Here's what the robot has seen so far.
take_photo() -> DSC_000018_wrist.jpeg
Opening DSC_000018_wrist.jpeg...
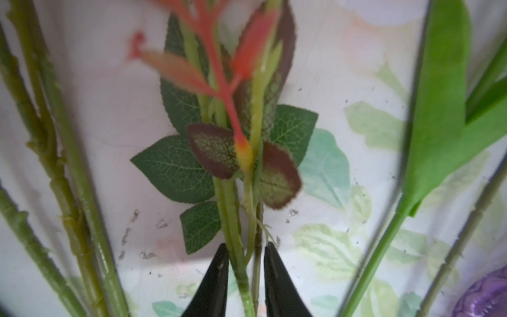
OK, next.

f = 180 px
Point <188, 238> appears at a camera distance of 9.7 cm.
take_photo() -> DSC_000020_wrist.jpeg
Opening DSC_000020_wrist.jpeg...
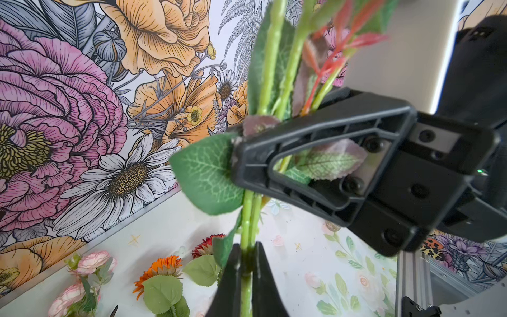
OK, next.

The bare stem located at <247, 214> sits 8.9 cm from the camera.
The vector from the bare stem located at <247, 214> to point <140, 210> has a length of 62.0 cm.
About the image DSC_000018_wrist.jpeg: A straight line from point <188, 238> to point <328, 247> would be 8.3 cm long.
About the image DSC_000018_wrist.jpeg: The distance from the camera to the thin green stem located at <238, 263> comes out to 9.2 cm.
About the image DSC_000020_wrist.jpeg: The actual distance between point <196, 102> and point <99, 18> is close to 28.1 cm.
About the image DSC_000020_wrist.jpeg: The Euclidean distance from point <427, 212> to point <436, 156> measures 2.4 cm.
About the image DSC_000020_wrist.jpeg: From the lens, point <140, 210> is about 58.0 cm away.
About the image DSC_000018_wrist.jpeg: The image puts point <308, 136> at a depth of 8.8 cm.
